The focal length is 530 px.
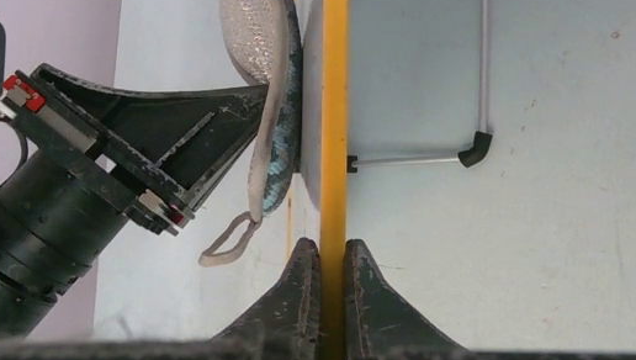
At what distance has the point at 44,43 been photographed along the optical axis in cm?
64.5

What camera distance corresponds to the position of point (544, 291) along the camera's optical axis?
303 millimetres

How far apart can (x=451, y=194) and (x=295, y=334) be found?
27.7cm

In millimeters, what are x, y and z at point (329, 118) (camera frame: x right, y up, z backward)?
(3, 15, -127)

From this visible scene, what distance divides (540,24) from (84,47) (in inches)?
22.39

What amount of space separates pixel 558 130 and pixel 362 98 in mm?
143

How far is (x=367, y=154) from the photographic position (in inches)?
15.27

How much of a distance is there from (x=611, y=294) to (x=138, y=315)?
1.449 ft

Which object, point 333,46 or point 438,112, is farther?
point 438,112

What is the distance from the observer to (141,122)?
277mm

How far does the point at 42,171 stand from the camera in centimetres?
25.2

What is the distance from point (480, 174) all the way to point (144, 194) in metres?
0.203

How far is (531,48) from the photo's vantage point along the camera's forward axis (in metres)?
0.321

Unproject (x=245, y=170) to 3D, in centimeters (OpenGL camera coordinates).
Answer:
(-6.3, 0.8, -47.1)

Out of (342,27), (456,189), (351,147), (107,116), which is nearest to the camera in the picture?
(342,27)

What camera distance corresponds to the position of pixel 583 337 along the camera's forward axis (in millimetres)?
288

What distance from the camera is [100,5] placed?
0.700 metres

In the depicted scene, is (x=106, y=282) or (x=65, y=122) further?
(x=106, y=282)

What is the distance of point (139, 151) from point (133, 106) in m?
0.025

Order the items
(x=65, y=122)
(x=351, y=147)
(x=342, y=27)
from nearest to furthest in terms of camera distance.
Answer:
1. (x=342, y=27)
2. (x=65, y=122)
3. (x=351, y=147)

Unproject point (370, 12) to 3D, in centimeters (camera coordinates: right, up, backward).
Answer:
(4.0, 12.5, -40.0)

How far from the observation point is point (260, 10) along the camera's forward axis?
272 mm

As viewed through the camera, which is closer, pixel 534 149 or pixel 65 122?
pixel 65 122
